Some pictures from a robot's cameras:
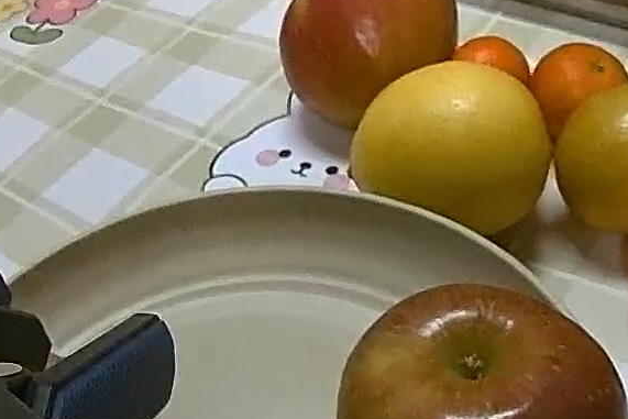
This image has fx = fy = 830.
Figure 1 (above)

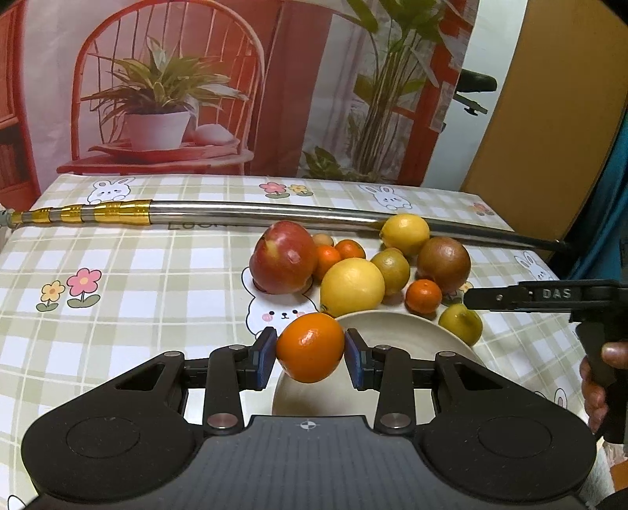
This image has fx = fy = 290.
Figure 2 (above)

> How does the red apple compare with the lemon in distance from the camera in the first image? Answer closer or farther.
closer
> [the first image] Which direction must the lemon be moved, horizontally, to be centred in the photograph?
left
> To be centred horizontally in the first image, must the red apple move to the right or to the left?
left
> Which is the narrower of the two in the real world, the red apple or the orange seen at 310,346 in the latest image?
the orange
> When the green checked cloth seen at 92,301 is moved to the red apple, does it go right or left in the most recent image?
right
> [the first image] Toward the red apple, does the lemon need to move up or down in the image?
down
